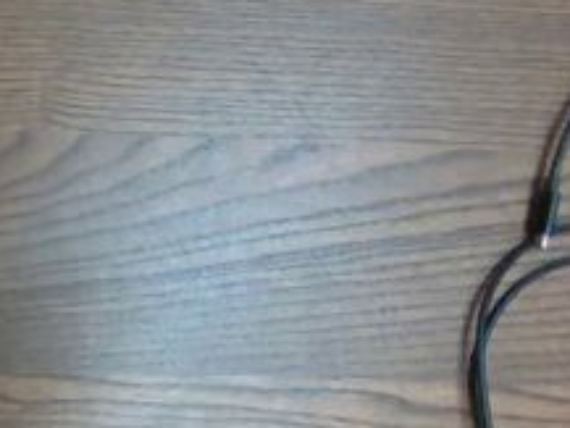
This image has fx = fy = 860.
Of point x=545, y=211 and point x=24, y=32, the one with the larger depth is point x=545, y=211.
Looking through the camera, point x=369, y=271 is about 0.453 m away.
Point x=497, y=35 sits 0.483 m from the camera.
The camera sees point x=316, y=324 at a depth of 0.443 m.
